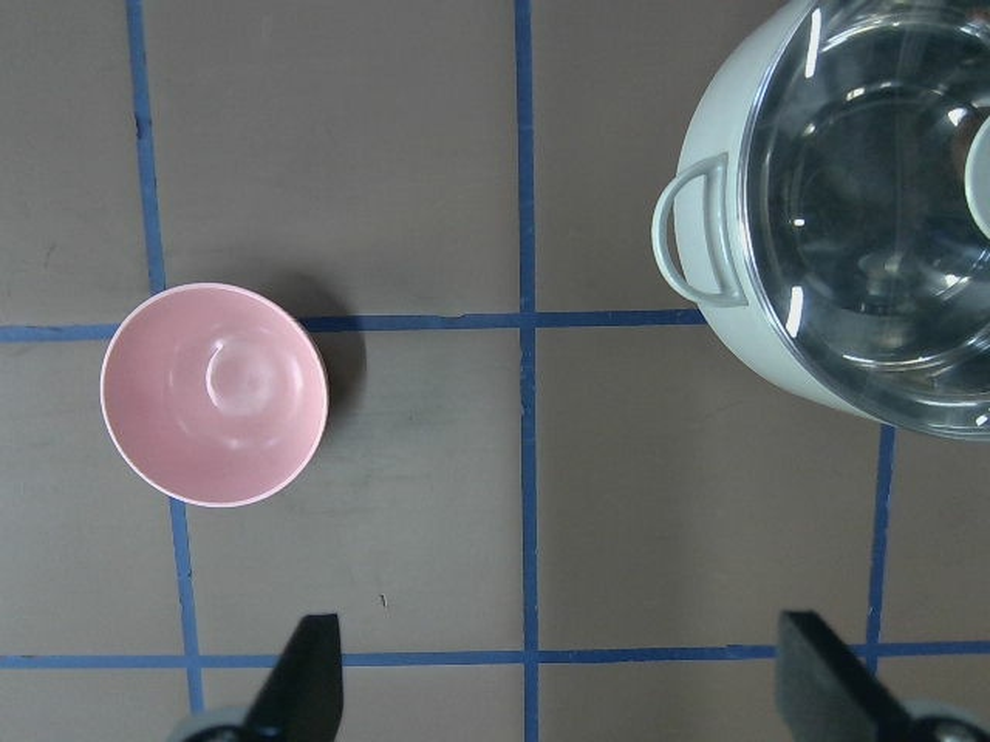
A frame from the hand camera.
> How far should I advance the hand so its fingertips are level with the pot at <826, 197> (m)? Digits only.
0.259
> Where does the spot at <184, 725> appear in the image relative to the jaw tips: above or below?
below
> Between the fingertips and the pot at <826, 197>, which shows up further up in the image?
the pot at <826, 197>
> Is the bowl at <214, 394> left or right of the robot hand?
left
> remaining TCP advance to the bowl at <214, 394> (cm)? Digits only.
31.2
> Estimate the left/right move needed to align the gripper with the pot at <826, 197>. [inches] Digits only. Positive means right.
6.8
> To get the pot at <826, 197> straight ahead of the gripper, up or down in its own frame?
up
